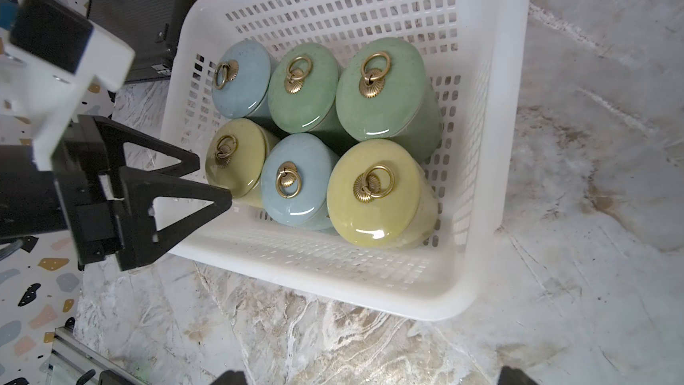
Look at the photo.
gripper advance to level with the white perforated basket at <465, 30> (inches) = 9.2
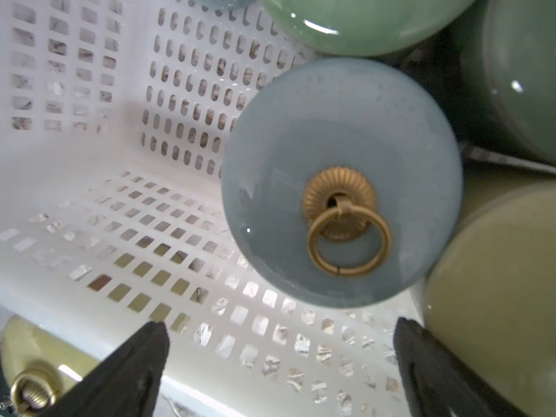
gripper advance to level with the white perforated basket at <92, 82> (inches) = 4.1
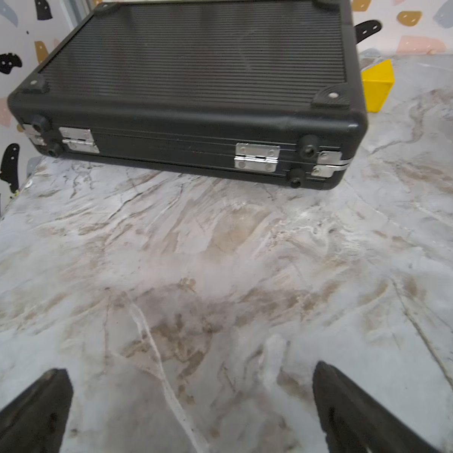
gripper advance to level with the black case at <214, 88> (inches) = 6.6
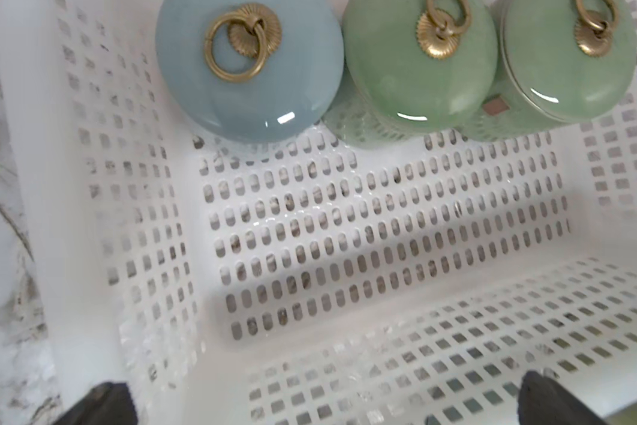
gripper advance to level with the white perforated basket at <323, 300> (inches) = 5.1
